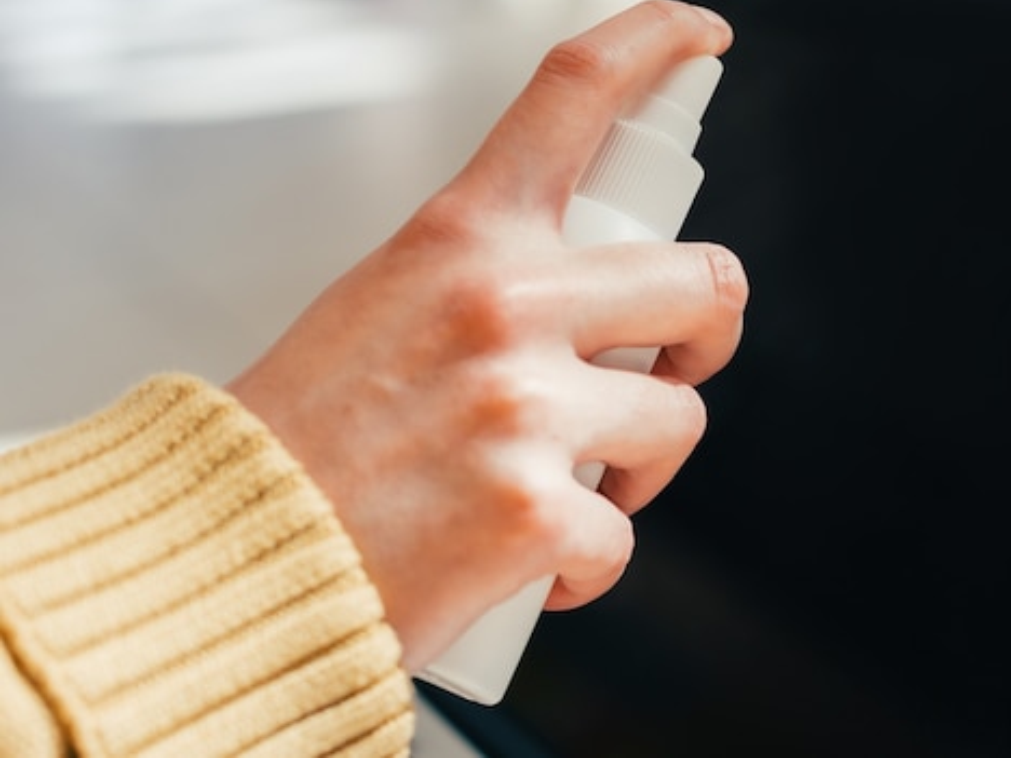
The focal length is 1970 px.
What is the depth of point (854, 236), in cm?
51.3
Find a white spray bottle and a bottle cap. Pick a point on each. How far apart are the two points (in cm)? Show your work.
White spray bottle: pixel (599, 212), depth ≈ 42.3 cm
Bottle cap: pixel (655, 150), depth ≈ 42.9 cm
Gap in the image plane ≈ 1.8 cm
Depth gap = 42.9 - 42.3 = 0.6 cm
Total distance = sqrt(gap in the image plane^2 + depth gap^2) = sqrt(1.8^2 + 0.6^2) = 1.9 cm
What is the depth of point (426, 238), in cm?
40.5
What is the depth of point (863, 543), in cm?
48.5
